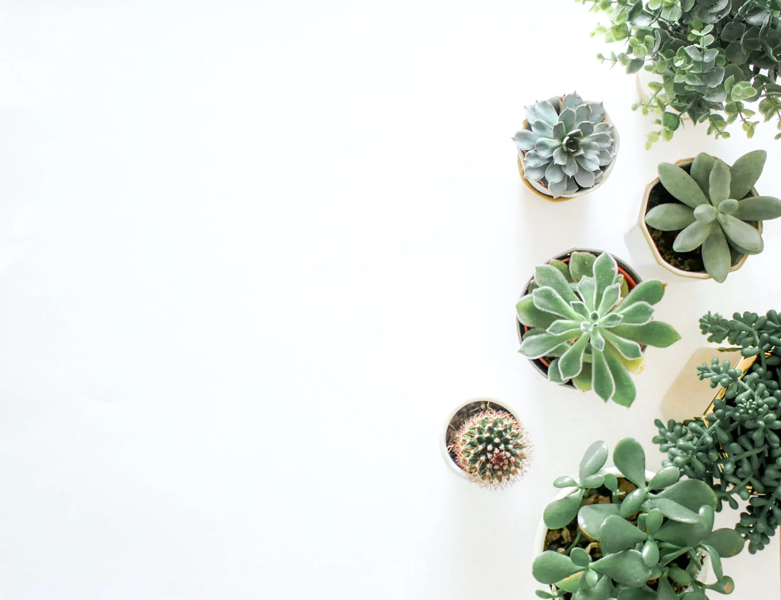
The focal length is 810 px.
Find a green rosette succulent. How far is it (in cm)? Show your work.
Pixel: (590, 324)
Endpoints: (534, 278), (640, 360)
Span in pixels = √((640 - 534)² + (360 - 278)²) = 134 px
Physical span ≈ 9.7 cm
Depth = focal length · physical span / span in pixels = 810 · 9.7 / 134 = 58.6 cm
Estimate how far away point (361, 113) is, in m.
0.744
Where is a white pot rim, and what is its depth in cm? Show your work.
Pixel: (450, 418)
Endpoints: (444, 458), (494, 399)
Span in pixels = √((494 - 444)² + (458 - 399)²) = 77 px
Physical span ≈ 6.4 cm
Depth = focal length · physical span / span in pixels = 810 · 6.4 / 77 = 67.3 cm
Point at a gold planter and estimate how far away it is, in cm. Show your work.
Pixel: (657, 250)
Endpoints: (641, 204), (730, 272)
Span in pixels = √((730 - 641)² + (272 - 204)²) = 112 px
Physical span ≈ 8.9 cm
Depth = focal length · physical span / span in pixels = 810 · 8.9 / 112 = 64.4 cm
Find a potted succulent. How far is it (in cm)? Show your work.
Pixel: (630, 533)
Endpoints: (538, 530), (741, 537)
Span in pixels = √((741 - 538)² + (537 - 530)²) = 203 px
Physical span ≈ 14.0 cm
Depth = focal length · physical span / span in pixels = 810 · 14.0 / 203 = 55.9 cm
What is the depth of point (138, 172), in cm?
75.8
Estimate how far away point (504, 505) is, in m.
0.709
